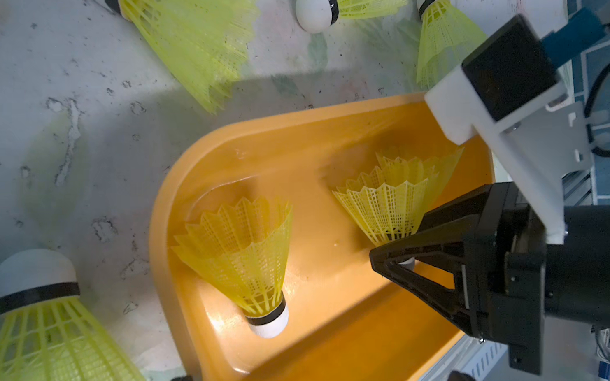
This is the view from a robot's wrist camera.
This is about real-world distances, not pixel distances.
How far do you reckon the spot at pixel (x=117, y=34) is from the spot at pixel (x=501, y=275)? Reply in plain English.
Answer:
It's about 22.8 centimetres.
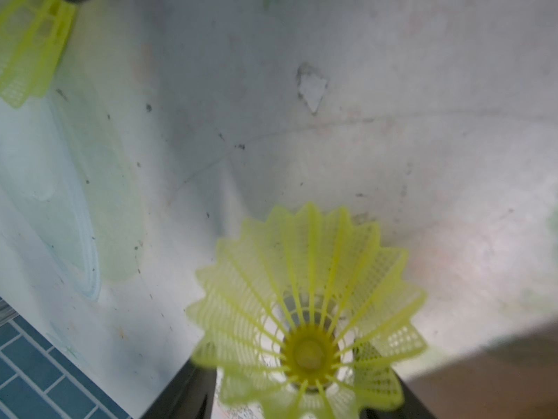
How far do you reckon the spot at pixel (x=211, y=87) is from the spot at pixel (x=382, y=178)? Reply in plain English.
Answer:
It's about 6.9 centimetres.
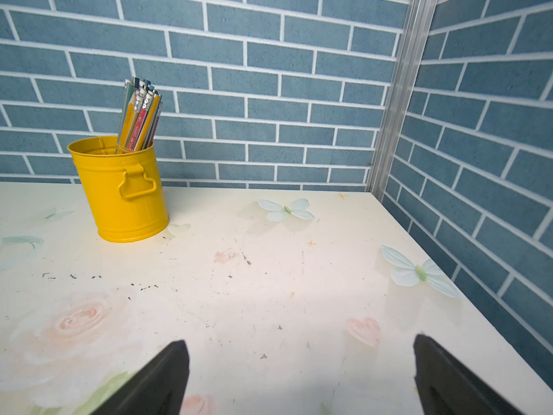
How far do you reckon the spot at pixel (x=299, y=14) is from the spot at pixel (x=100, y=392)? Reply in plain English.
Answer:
It's about 53.3 centimetres.
